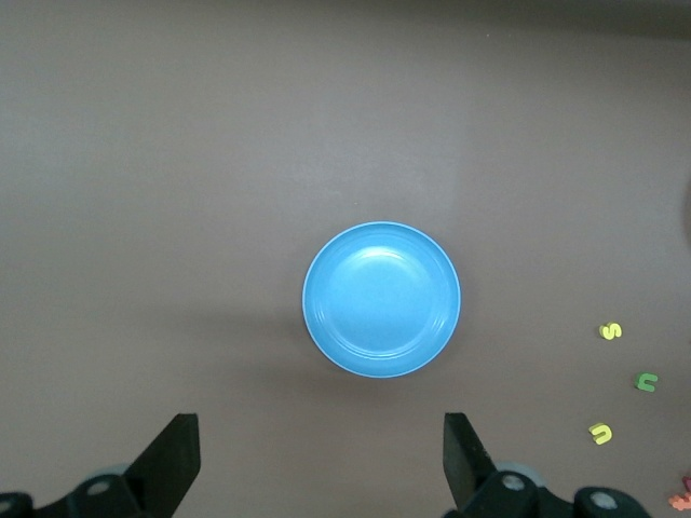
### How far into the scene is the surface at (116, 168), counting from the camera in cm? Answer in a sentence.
The camera is 52.9 centimeters from the surface at (116, 168).

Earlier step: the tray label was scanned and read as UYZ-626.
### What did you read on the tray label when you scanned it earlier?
UYZ-626

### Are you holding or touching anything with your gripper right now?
No, my gripper's fingers are open and there is nothing between them.

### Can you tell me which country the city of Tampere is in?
Tampere is in Finland.

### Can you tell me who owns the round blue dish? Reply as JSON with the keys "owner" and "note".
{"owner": null, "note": "I can't tell who owns it from the photo."}

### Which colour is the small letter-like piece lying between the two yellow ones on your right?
The green one

